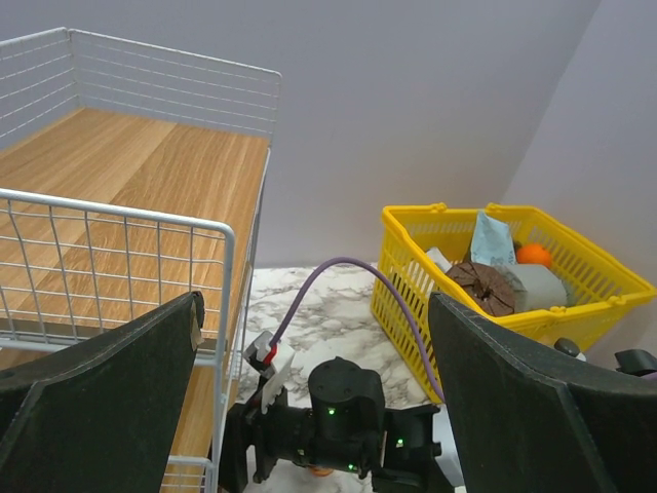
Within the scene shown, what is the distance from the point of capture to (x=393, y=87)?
2.596ft

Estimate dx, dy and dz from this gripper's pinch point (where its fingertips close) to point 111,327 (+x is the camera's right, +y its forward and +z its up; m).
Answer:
(-0.095, 0.035, -0.016)

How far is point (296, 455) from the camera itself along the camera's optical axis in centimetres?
43.0

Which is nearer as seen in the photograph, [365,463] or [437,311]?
[437,311]

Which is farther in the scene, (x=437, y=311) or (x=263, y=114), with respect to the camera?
(x=263, y=114)

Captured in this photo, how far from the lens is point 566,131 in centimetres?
91.9

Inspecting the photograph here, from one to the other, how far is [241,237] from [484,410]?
0.655ft

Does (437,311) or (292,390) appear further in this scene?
(292,390)

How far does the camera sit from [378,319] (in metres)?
0.850

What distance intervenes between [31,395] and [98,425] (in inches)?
0.87

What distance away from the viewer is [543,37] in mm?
840

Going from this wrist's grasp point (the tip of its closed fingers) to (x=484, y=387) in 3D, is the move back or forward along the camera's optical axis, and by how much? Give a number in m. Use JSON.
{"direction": "back", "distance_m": 0.053}

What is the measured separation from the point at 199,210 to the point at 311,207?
61.4 centimetres

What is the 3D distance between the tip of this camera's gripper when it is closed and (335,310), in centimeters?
71.8

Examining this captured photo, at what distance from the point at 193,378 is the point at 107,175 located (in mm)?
187

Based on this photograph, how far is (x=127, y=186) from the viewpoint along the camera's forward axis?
288mm

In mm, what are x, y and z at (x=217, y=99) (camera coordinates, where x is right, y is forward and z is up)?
(-116, 406, 154)

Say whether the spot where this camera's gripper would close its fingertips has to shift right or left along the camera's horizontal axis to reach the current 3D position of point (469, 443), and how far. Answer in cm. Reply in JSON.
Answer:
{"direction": "right", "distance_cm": 4.3}

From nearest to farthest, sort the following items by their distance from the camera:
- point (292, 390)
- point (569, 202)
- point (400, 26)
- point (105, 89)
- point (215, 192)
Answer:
point (215, 192) < point (105, 89) < point (292, 390) < point (400, 26) < point (569, 202)

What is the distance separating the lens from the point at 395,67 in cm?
76.9

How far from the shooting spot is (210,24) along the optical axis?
62.7 cm

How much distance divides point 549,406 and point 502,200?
1.124m

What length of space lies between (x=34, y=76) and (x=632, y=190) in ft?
3.180

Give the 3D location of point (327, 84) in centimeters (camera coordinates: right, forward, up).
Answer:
(-0.6, 74.5, 30.9)

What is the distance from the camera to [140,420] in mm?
102

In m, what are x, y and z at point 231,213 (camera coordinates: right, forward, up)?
(-0.071, 0.287, 0.027)

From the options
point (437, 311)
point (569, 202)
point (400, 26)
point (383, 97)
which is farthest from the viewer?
point (569, 202)
